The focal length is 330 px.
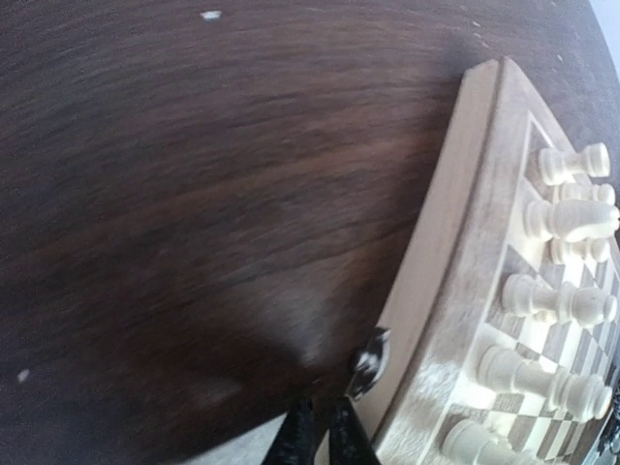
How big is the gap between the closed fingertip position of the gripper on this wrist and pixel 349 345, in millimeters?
24

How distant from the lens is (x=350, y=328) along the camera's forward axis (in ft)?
0.35

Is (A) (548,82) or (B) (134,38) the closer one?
(B) (134,38)

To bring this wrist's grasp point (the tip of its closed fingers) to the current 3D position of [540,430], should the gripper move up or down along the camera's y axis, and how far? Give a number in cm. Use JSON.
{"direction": "down", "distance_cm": 5.4}

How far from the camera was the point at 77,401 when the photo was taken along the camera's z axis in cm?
6.8

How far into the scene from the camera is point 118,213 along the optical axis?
74 mm

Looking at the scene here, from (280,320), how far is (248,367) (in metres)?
0.02

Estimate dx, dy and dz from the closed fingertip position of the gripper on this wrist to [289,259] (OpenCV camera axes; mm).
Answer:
(-10, -48, 2)

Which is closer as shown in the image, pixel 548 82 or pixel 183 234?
pixel 183 234

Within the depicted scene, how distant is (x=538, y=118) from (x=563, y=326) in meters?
0.10

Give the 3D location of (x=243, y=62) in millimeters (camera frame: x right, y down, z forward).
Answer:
(-23, -54, 87)

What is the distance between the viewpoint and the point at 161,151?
0.258 feet

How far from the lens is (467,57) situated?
0.13m

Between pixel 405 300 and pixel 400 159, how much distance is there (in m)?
0.05

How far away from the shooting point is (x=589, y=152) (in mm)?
97

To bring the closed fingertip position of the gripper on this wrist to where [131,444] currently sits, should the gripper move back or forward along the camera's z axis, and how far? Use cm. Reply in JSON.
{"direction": "back", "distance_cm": 1.9}

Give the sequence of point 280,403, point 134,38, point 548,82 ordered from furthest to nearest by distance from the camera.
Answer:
point 548,82
point 280,403
point 134,38

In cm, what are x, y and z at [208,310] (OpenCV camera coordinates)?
(-3.0, 1.9, 8.5)

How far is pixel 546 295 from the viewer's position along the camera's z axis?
9.2cm

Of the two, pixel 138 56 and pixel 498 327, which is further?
pixel 498 327

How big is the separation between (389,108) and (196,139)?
69 millimetres

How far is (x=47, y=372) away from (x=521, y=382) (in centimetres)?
14.6

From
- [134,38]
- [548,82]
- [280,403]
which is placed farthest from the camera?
[548,82]

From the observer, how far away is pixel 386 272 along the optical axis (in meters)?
0.11

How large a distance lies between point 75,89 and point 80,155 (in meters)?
0.02

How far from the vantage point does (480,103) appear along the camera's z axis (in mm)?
108

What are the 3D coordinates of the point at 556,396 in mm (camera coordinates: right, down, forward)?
(75, 49, 76)
